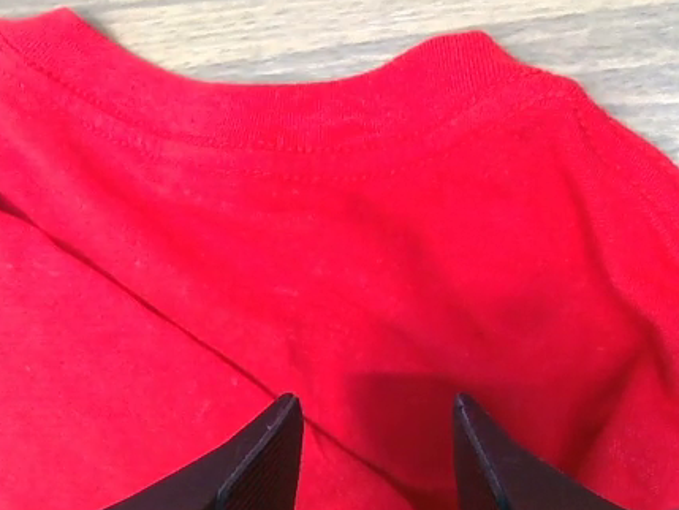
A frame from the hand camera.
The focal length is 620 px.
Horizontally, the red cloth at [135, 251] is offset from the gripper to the left.
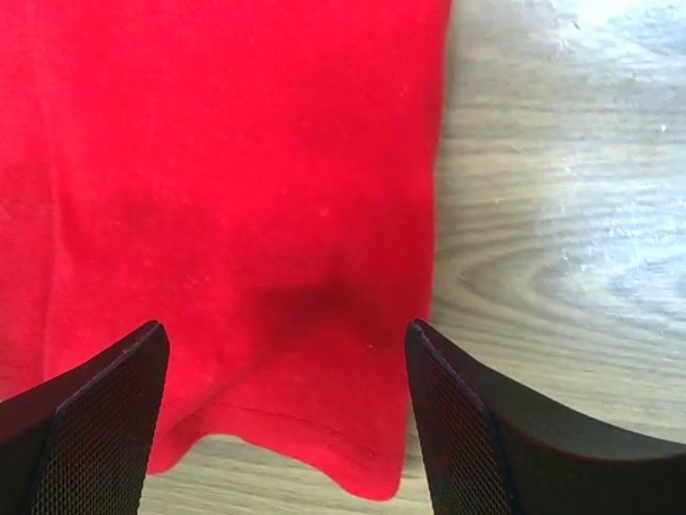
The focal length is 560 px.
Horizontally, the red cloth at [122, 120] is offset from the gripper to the left.
